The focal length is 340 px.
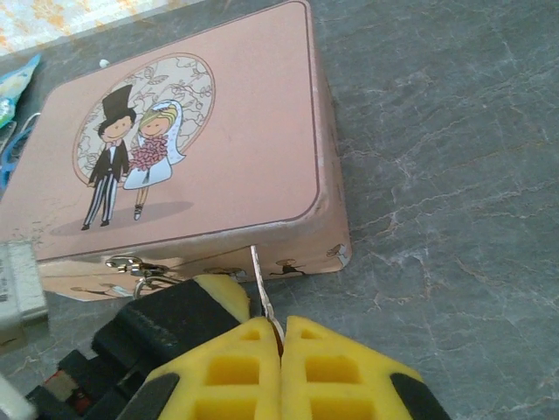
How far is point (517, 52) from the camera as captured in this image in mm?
262

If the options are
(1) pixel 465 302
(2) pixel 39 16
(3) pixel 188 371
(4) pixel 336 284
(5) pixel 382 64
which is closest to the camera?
(3) pixel 188 371

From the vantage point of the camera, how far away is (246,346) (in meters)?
0.074

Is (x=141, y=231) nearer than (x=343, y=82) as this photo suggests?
Yes

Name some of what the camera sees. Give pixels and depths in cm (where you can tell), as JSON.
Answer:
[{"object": "grey table", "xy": [454, 175], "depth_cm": 23.4}, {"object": "pink rectangular tin", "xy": [202, 131], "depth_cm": 21.0}, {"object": "thin silver key", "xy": [264, 298]}]

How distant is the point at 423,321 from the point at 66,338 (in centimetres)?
27.6

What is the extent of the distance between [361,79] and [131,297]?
0.270m

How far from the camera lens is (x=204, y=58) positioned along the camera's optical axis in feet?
0.801

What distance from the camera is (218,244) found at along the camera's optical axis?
177mm

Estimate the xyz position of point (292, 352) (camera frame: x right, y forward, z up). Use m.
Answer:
(0.002, 0.071, -0.030)

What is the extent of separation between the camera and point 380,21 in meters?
0.329

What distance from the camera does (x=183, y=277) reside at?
0.223 meters

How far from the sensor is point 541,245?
0.197 meters

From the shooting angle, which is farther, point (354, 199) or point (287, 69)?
point (354, 199)

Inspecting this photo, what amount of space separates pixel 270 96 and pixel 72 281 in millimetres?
183

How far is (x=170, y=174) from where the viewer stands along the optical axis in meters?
0.202

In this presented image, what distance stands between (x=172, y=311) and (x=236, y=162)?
85mm

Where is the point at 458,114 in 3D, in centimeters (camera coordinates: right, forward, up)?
(13.2, 25.4, 7.0)
